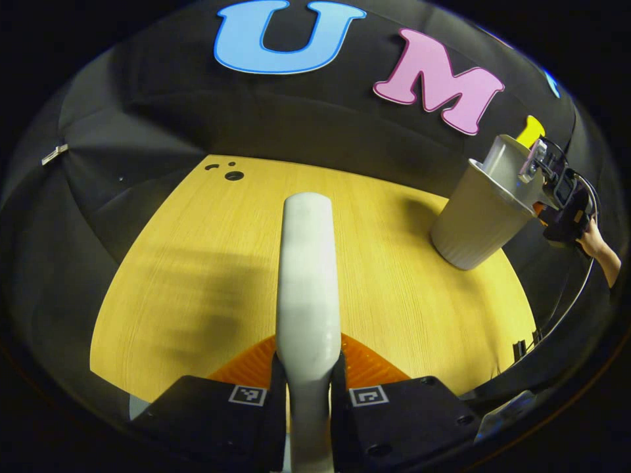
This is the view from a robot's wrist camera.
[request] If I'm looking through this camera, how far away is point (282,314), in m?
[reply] Estimated at 0.111 m.
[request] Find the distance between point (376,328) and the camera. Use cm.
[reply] 29.1 cm, roughly.
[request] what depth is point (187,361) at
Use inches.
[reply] Around 7.6 in.
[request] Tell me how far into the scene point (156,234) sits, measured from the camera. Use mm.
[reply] Roughly 314 mm.
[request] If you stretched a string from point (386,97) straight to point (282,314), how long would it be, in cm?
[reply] About 57.3 cm apart.
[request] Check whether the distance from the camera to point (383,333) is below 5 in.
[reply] no
